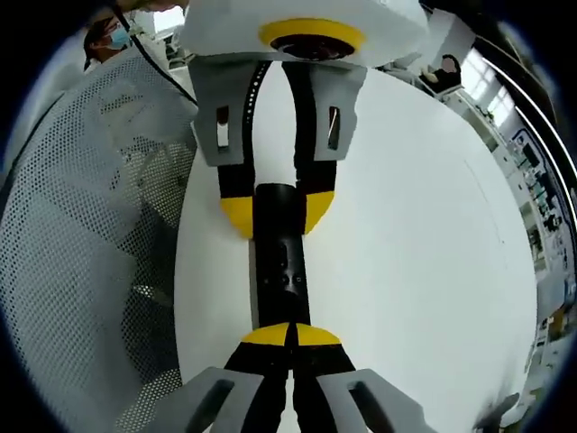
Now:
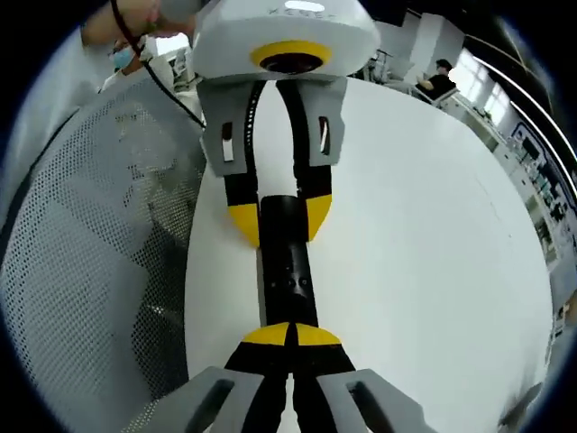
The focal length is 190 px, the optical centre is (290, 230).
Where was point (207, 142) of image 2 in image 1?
[199, 127]
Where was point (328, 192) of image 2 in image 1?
[331, 188]
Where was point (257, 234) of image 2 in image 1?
[251, 225]
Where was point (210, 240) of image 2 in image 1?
[201, 230]
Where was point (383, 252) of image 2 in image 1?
[379, 251]
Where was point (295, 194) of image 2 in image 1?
[293, 184]
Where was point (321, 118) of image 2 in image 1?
[332, 108]
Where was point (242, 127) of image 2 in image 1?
[240, 112]
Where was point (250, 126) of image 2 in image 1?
[249, 112]
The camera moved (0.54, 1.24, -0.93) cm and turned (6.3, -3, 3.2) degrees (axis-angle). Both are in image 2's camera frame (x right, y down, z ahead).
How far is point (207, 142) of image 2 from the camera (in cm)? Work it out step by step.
Same point in image 1: (199, 127)
Lens distortion: too large to triangulate
Estimated depth ≈ 10.6 cm
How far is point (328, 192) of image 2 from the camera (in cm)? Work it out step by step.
Same point in image 1: (331, 188)
Lens distortion: small
Corrected for the turn = (331, 188) rotated by (-6.3, 3, -3.2) degrees = (339, 207)
Disparity in y = 207 - 192 = 15 px
Pixels from centre = 207 - 230 = -23 px
Depth = (focal length · move down - pixels from centre · move ahead) / disparity = (190 · 1.24 - (-23) · (-0.93)) / 15 = (235.6 - 21.39) / 15 = 214.21 / 15 = 14.3 cm
